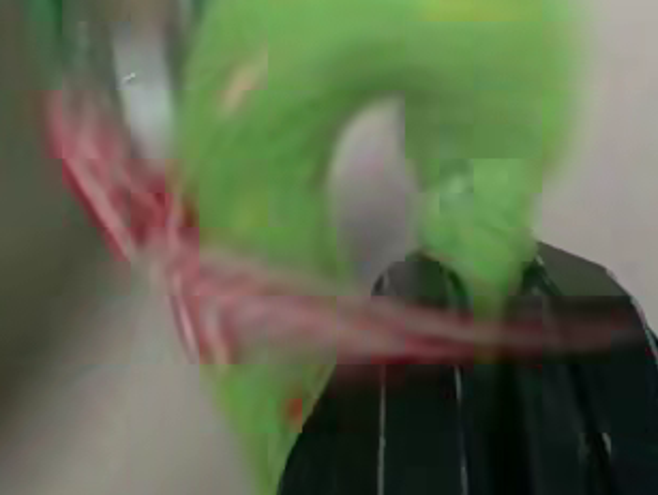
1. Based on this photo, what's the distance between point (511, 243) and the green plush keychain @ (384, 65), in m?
0.019
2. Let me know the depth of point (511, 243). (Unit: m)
0.075
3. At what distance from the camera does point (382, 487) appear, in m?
0.061
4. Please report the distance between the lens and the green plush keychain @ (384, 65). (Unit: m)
0.073
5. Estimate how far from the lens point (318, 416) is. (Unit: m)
0.067
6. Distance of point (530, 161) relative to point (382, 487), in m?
0.032
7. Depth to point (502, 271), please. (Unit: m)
0.074
